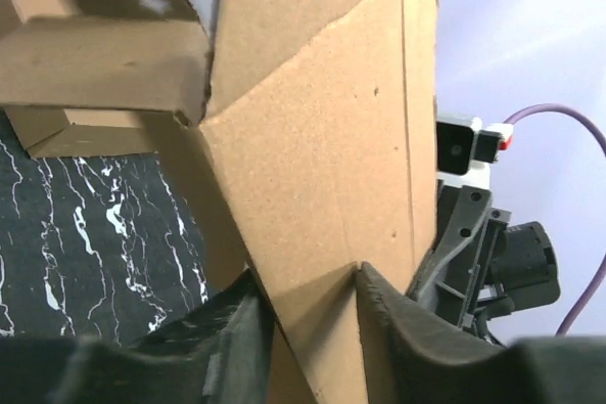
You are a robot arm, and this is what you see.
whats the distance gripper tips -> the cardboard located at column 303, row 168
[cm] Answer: 5.3 cm
